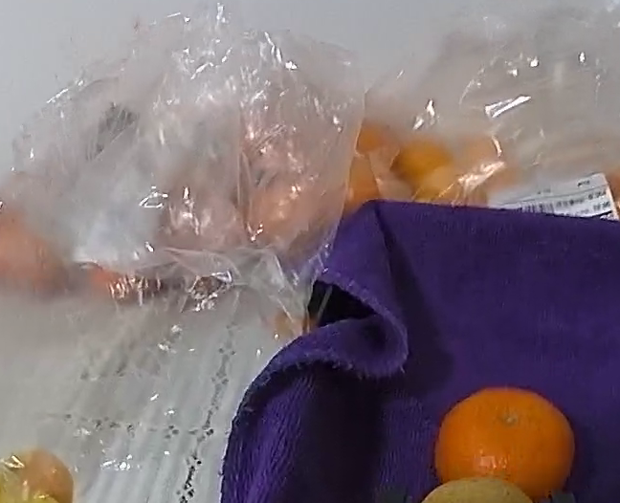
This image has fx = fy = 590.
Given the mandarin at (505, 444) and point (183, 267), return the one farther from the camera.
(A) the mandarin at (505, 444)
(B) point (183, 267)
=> B
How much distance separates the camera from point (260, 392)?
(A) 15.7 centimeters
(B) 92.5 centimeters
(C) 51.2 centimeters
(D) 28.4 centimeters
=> A
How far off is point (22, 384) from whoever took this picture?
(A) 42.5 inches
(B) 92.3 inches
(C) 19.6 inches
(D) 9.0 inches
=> D
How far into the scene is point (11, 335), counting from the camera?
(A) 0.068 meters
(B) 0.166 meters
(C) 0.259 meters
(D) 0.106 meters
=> C
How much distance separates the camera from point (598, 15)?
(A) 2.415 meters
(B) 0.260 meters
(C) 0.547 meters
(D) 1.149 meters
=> B
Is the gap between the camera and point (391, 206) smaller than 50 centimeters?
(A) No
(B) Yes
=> B
